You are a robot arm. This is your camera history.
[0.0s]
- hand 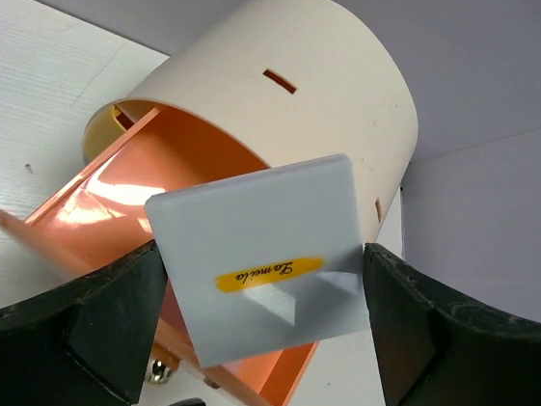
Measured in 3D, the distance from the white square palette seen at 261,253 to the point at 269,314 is 27 mm.
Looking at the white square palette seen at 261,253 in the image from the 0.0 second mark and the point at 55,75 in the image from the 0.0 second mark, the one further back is the point at 55,75 in the image from the 0.0 second mark.
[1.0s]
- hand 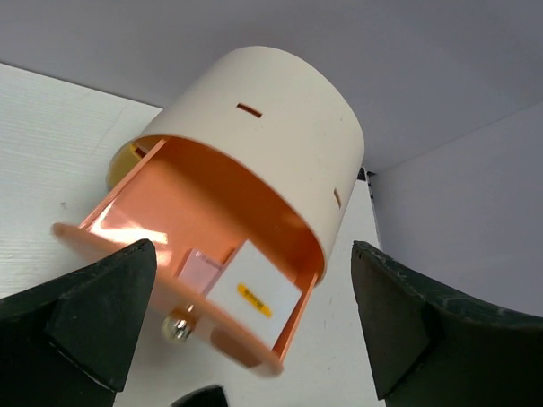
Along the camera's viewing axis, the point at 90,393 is 94 mm out.
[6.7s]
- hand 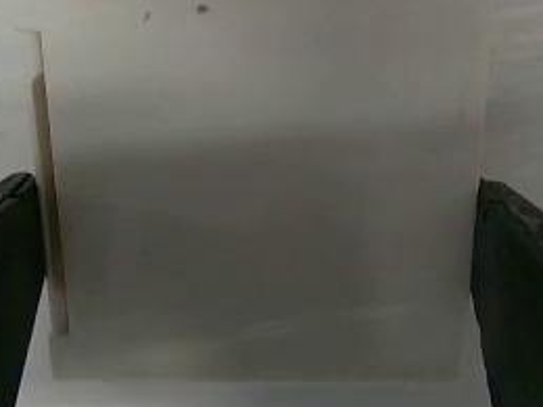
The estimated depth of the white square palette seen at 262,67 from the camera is 134 mm.
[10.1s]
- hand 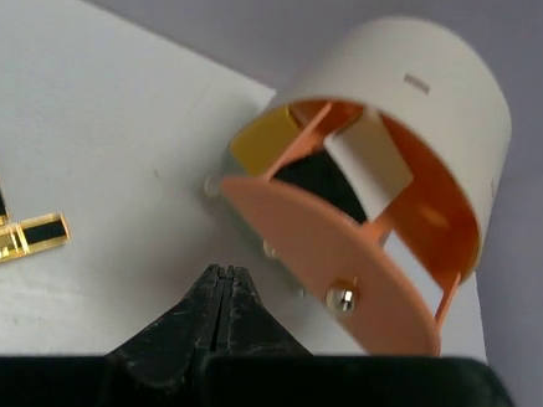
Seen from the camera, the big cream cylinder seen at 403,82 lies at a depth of 393 mm.
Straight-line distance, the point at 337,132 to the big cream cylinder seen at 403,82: 66 mm.
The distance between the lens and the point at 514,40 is 555 mm.
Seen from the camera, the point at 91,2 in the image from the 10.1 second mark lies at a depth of 509 mm.
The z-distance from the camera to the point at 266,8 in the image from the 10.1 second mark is 517 mm.
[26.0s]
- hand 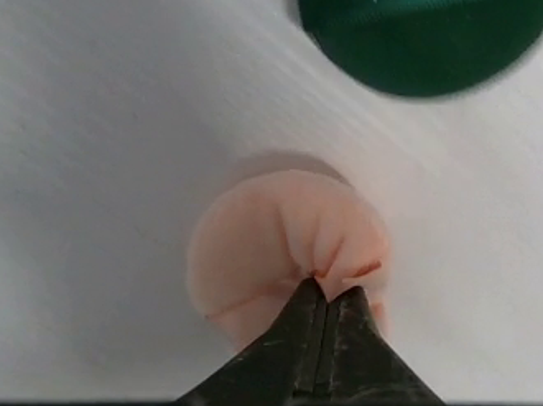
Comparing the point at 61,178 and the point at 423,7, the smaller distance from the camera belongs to the point at 423,7.
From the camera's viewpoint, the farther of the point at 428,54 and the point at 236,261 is the point at 236,261.
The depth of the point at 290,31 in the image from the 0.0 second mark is 258 mm.
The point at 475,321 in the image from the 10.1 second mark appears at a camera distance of 800 mm.
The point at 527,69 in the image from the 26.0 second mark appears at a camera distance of 134 mm.
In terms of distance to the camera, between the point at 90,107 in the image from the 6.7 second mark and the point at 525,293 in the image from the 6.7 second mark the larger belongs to the point at 90,107 in the image from the 6.7 second mark.
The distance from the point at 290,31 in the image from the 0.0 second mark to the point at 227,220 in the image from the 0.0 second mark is 177 mm.
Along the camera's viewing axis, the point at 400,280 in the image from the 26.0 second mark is 160 mm out.
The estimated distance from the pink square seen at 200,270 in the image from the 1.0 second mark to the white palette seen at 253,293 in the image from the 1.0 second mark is 49 mm.
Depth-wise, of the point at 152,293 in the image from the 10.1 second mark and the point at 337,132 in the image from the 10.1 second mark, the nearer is the point at 337,132 in the image from the 10.1 second mark.
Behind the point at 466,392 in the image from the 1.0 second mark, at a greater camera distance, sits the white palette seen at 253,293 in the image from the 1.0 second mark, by 226 mm.
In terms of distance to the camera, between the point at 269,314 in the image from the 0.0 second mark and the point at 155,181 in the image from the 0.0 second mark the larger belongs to the point at 155,181 in the image from the 0.0 second mark.
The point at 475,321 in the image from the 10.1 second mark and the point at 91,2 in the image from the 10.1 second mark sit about 720 mm from each other.
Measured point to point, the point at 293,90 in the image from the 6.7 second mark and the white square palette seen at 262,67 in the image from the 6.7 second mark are 7 mm apart.
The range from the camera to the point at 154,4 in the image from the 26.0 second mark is 128 mm.
